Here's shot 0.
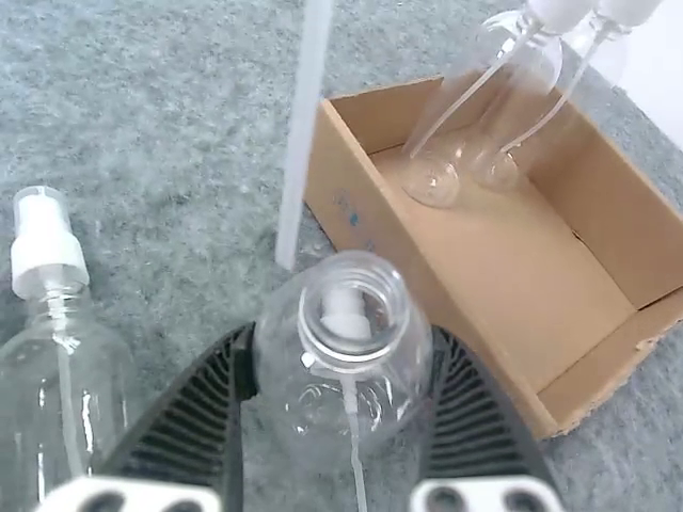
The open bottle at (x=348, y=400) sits 114 mm from the camera.
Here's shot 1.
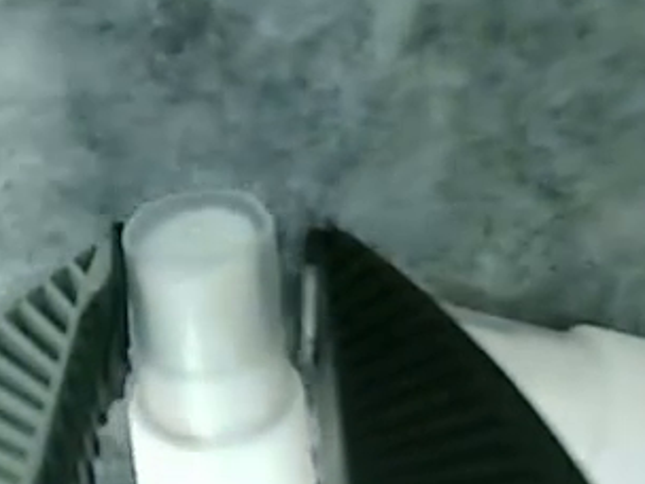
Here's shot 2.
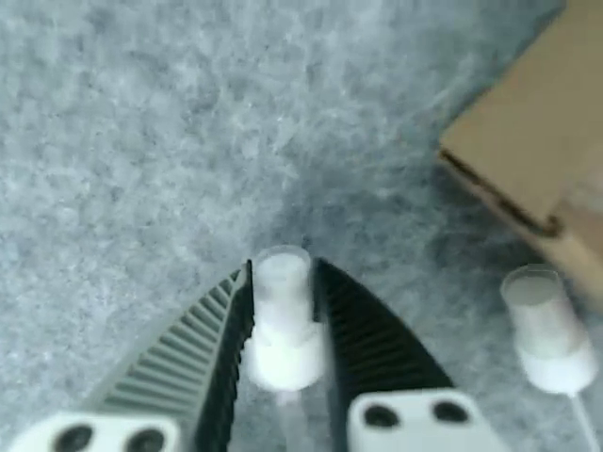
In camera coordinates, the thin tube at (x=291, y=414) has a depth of 173 mm.
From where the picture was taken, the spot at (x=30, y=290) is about 155 mm away.
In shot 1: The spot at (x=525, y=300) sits 125 mm from the camera.
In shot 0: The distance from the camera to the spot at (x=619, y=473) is 221 mm.
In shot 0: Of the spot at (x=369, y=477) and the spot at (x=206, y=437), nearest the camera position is the spot at (x=206, y=437).
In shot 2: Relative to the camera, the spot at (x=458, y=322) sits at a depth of 154 mm.
